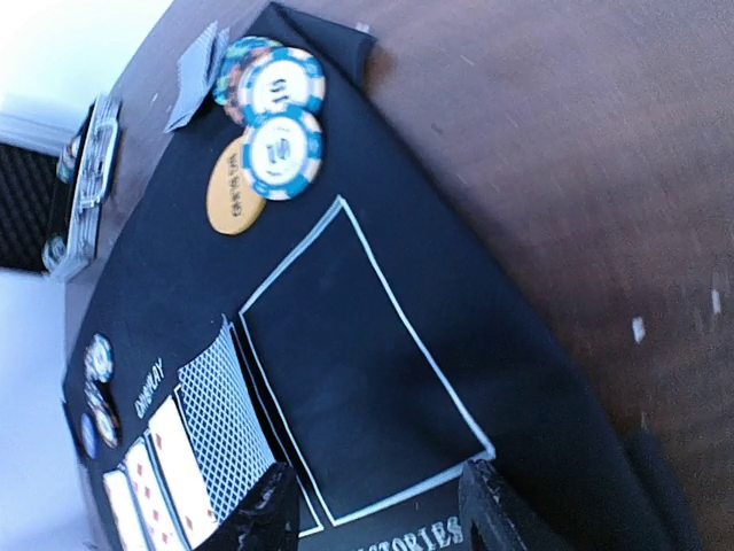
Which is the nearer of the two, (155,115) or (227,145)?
(227,145)

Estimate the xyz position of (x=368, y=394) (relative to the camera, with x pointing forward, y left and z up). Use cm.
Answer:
(11.7, 0.1, -3.8)

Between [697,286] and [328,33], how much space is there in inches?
6.40

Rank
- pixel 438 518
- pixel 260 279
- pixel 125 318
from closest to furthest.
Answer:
pixel 438 518
pixel 260 279
pixel 125 318

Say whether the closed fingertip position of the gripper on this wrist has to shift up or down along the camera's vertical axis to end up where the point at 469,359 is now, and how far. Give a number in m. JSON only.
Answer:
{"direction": "up", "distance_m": 0.032}

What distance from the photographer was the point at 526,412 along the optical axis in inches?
3.40

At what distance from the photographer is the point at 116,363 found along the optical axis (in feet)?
0.870

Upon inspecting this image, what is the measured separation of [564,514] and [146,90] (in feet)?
1.455

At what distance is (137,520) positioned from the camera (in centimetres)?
23.7

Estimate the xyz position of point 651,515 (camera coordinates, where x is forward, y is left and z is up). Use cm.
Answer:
(6.2, -6.5, -5.7)

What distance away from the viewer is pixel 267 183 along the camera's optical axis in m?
0.152

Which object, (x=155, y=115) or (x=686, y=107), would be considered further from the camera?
(x=155, y=115)

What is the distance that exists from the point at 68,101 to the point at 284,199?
0.620 m

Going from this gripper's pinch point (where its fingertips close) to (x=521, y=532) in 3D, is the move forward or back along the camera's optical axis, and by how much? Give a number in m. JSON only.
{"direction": "back", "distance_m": 0.034}

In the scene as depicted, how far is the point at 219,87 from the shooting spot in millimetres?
178

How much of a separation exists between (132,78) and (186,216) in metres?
0.328

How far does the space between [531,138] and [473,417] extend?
0.255 feet

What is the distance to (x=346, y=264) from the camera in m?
0.129

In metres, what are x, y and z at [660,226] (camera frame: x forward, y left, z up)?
(0.077, -0.070, 0.011)

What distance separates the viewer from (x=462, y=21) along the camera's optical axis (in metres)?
0.116

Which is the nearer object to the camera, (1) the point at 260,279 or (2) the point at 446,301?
(2) the point at 446,301

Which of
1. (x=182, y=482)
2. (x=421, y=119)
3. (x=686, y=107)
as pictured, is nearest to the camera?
(x=686, y=107)

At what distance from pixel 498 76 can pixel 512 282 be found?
0.212 ft

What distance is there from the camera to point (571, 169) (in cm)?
9.2

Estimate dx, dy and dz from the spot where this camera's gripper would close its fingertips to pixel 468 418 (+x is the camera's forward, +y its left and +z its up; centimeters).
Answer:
(0.3, -2.3, 1.6)

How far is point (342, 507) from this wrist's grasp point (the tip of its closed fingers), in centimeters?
3.8

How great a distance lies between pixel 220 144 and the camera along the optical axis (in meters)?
0.189
